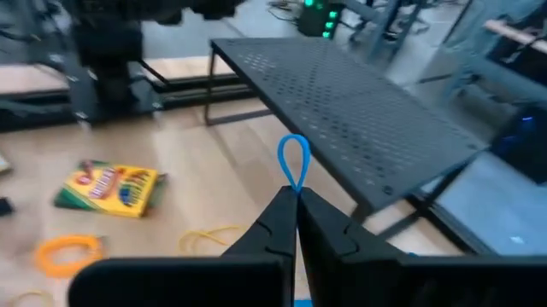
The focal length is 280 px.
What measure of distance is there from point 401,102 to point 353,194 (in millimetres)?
205

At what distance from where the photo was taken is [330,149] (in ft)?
0.870

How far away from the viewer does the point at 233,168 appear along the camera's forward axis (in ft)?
1.413

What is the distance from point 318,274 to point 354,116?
0.270m

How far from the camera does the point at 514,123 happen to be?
2.208 m

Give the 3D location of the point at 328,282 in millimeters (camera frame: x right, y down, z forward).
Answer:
(14, 32, 68)

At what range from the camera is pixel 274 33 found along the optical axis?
3.244m

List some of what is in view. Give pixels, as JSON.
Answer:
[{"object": "blue rubber band", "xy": [293, 167]}]

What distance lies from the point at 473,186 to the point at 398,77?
60.57 inches

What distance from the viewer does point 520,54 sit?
2297 millimetres

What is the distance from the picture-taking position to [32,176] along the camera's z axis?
13.54 inches

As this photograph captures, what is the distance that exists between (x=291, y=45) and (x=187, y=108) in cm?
21.9

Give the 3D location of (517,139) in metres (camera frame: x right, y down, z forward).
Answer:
(1.962, -0.104, 2.205)

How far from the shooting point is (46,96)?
425mm

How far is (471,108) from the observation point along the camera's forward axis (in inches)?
113.36

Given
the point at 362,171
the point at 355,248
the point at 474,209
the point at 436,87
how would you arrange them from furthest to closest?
the point at 436,87 > the point at 474,209 > the point at 362,171 > the point at 355,248

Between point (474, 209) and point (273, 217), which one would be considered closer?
point (273, 217)

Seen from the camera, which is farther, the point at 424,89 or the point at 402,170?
the point at 424,89
